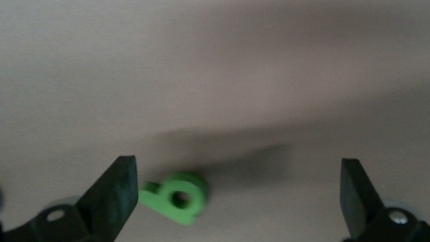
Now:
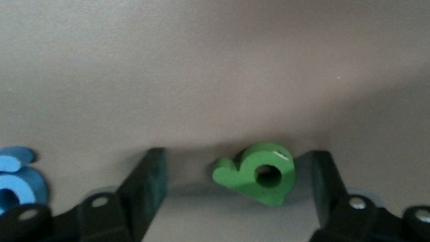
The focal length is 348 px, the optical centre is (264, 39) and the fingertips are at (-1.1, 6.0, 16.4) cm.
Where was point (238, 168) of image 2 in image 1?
[157, 192]
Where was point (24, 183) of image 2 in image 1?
out of view
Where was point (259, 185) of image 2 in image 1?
[173, 206]
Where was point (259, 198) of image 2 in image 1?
[174, 217]
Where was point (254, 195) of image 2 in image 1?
[170, 214]
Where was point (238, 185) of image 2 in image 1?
[156, 206]
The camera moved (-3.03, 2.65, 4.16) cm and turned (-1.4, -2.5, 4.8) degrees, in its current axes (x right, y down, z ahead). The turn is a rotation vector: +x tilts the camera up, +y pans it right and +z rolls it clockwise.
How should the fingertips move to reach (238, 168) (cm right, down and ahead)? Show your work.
In image 1: (157, 192)
Lens distortion: small
Corrected for the turn = (157, 192) rotated by (1.4, 2.5, -4.8) degrees = (187, 188)
Disparity in x = 187 - 238 = -51 px
Pixels from centre = 187 - 264 = -77 px
Depth = (focal length · move right - pixels from centre · move ahead) / disparity = (348 · (-3.03) - (-77) · 4.16) / (-51) = (-1054.44 - (-320.32)) / (-51) = -734.12 / (-51) = 14.4 cm
Right of the camera = (x - centre x) · depth / focal length = (238 - 264) · 14.4 / 348 = -1.1 cm
Down from the camera = (y - centre y) · depth / focal length = (168 - 39) · 14.4 / 348 = 5.3 cm
From the fingertips = (right, down, depth) - fingertips = (-1.1, 5.3, 14.4) - (-1.1, 6.0, 16.4) = (0.0, -0.7, -2.0) cm
Would closing now pinch that exact spot? yes
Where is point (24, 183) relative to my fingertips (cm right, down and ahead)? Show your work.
In image 1: out of view, so can't triangulate
Estimated depth ≈ 14.4 cm
Right of the camera ≈ -10.1 cm
Down from the camera ≈ 6.0 cm
From the fingertips = (right, down, depth) - fingertips = (-10.1, 6.0, 14.4) - (-1.1, 6.0, 16.4) = (-9.0, 0.0, -2.0) cm
Would closing now pinch that exact spot? no
